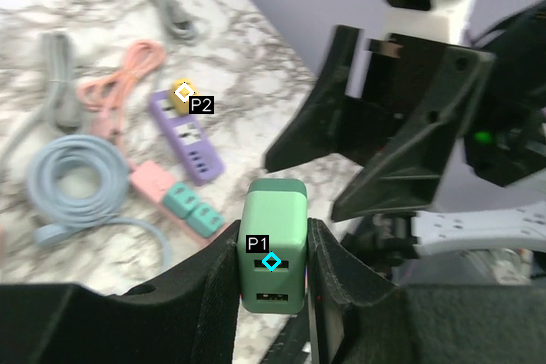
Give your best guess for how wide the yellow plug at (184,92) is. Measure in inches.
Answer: Just about 1.7 inches.
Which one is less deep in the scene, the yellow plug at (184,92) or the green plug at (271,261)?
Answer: The closer one is the green plug.
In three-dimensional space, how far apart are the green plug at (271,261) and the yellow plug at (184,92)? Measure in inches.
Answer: It's about 17.0 inches.
